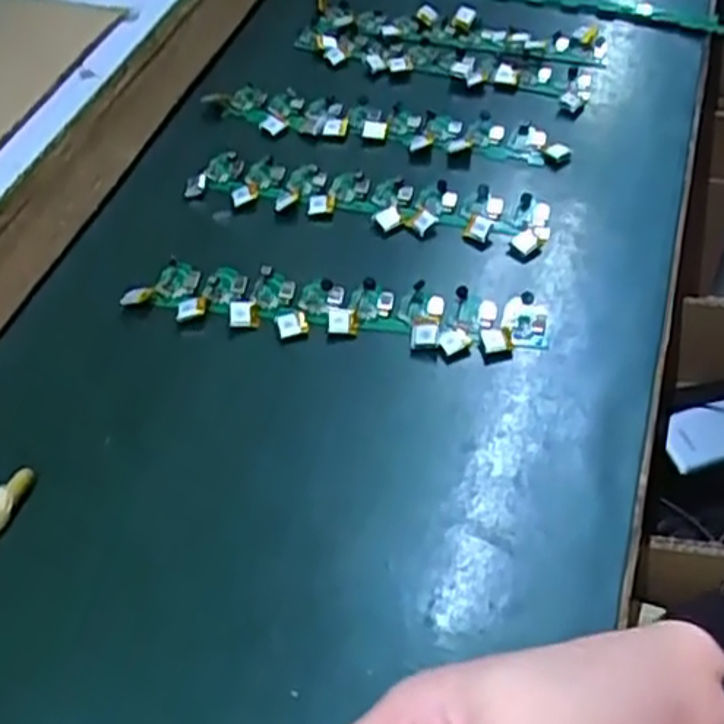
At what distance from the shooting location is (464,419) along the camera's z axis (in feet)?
1.481

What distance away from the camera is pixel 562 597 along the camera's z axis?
391 mm

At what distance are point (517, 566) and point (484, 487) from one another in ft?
0.141

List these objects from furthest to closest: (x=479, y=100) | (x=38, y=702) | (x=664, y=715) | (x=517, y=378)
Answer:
(x=479, y=100) > (x=517, y=378) > (x=38, y=702) > (x=664, y=715)

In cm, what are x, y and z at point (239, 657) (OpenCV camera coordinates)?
(-5.1, 12.4, 38.4)

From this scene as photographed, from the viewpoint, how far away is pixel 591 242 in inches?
20.84

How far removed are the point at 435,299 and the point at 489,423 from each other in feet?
0.270

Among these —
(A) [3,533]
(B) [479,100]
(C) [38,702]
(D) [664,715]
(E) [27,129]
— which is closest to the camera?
(D) [664,715]

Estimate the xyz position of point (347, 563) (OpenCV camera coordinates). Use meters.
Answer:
(-0.007, 0.091, 0.413)

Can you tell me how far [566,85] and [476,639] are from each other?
41.2 cm

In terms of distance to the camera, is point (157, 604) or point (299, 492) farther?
point (299, 492)

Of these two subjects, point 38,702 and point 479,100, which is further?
point 479,100

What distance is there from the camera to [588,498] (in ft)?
1.387

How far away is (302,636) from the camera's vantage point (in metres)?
0.388

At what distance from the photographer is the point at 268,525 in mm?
429

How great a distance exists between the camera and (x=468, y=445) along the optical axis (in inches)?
17.41

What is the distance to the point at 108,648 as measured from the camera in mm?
386

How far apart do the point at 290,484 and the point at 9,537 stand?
0.428 feet

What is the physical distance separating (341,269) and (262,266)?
45mm

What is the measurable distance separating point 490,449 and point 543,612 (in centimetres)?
8.4

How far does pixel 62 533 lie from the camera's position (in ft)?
1.383

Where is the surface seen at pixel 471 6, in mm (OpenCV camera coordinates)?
(88, -284, 712)
